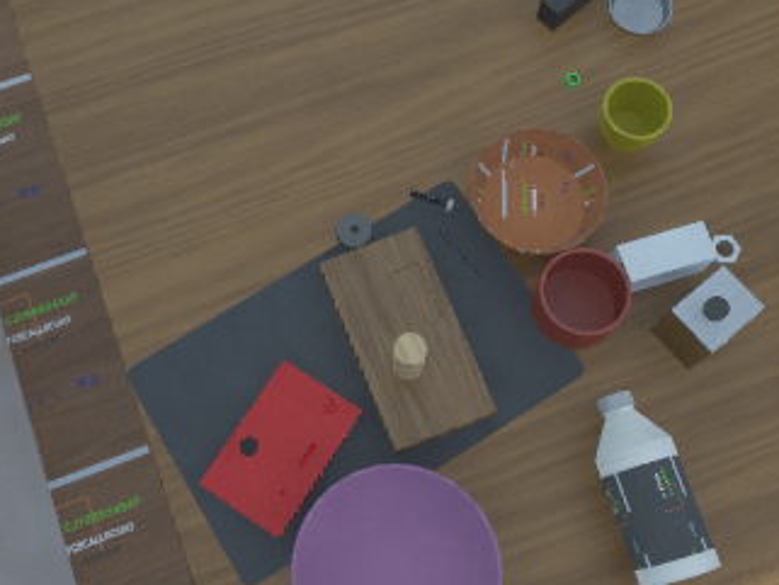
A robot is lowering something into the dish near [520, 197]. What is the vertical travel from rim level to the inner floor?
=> Around 3.4 centimeters
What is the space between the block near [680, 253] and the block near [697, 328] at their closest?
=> Around 1.4 centimeters
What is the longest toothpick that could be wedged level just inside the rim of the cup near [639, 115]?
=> Around 5.7 centimeters
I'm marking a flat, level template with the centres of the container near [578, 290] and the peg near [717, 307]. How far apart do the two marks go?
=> Around 10.8 centimeters
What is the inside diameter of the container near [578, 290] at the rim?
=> Around 7.3 centimeters
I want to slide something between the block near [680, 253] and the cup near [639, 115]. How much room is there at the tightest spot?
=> Around 8.7 centimeters
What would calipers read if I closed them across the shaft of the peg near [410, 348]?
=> Around 2.7 centimeters
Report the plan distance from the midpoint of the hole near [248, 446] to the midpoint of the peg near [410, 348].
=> Around 15.9 centimeters
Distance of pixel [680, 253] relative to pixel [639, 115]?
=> Around 15.9 centimeters
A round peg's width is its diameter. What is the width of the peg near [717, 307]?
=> Around 2.1 centimeters
